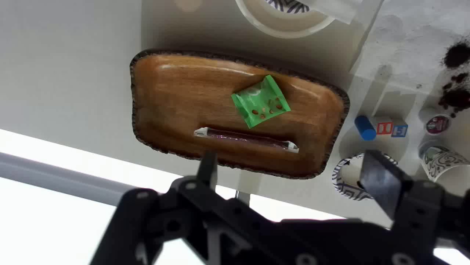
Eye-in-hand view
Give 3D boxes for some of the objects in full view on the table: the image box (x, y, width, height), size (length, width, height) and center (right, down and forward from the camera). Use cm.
toy number block: [391, 119, 17, 18], [3.0, 2.8, 3.1], [35.1, -1.2, 58.1] cm
toy number block: [373, 117, 20, 18], [3.3, 2.7, 3.0], [31.9, -1.8, 58.3] cm
brown wooden tray: [130, 50, 219, 129], [44.6, 25.1, 5.7], [-0.1, -4.3, 60.5] cm

